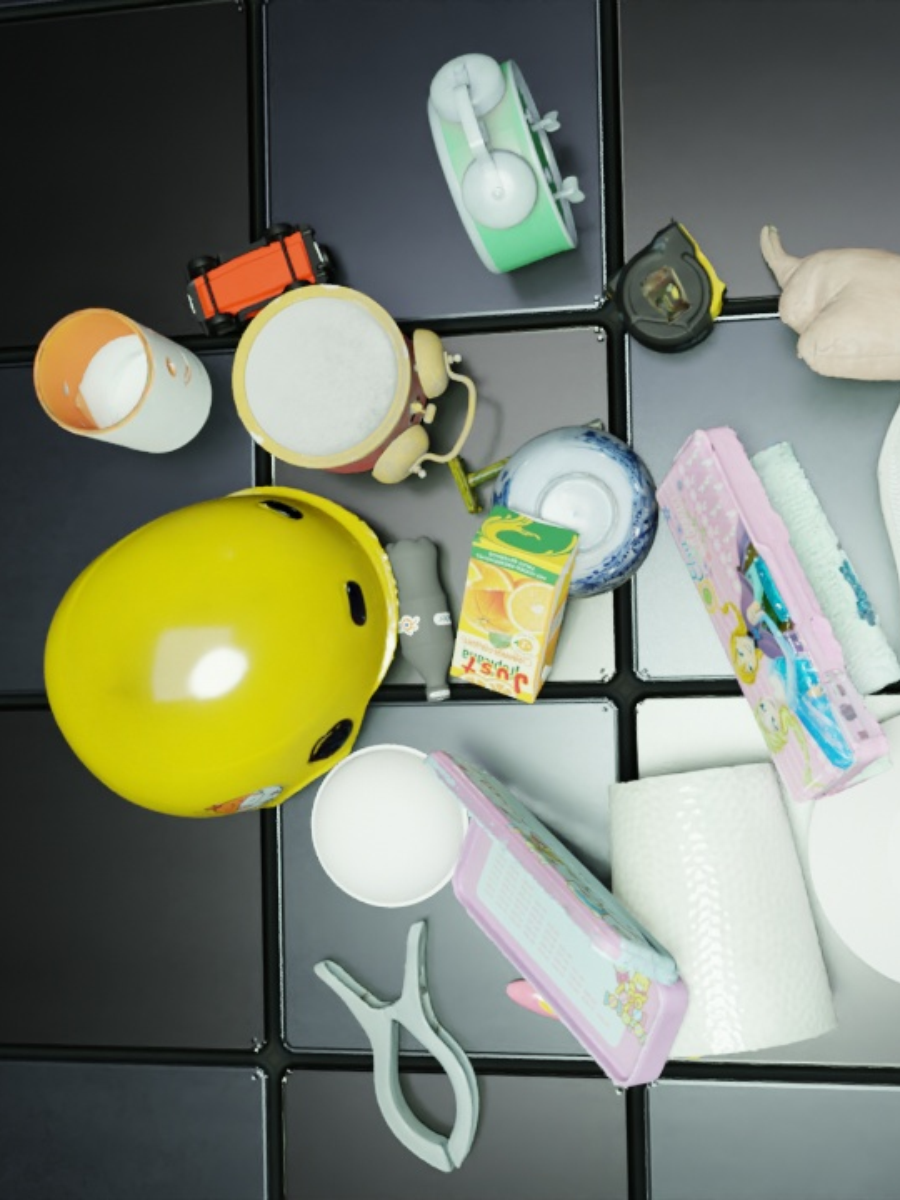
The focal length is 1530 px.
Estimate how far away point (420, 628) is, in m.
1.006
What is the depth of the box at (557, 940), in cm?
92.1
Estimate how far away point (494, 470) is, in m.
1.009
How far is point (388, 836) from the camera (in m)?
1.004
